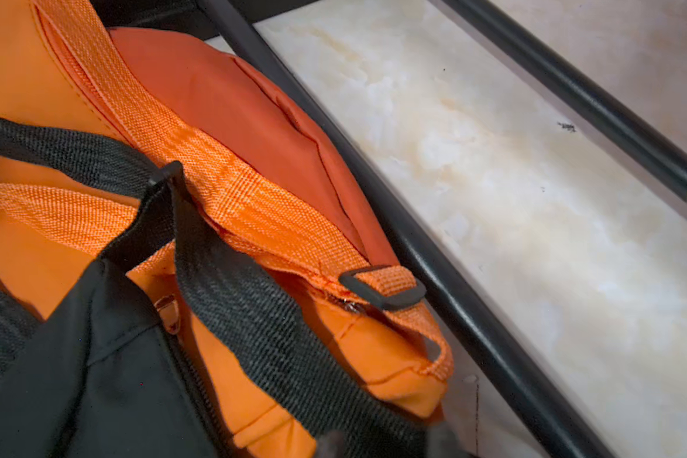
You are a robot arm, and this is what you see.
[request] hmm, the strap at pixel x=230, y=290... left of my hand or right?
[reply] Left for the strap at pixel x=230, y=290.
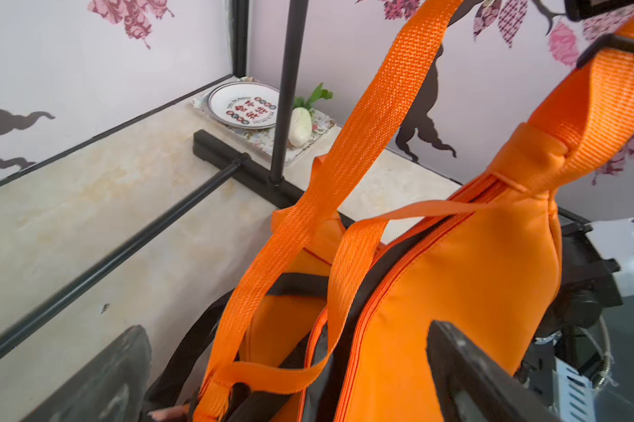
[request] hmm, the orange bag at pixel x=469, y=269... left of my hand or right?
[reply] Right for the orange bag at pixel x=469, y=269.
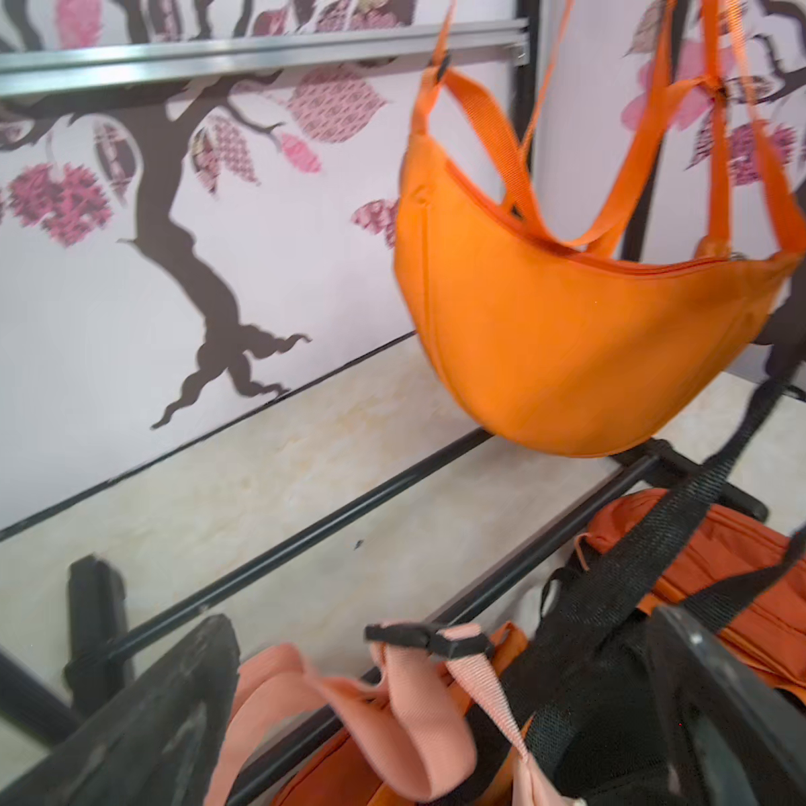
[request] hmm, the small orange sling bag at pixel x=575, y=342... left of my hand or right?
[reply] Right for the small orange sling bag at pixel x=575, y=342.
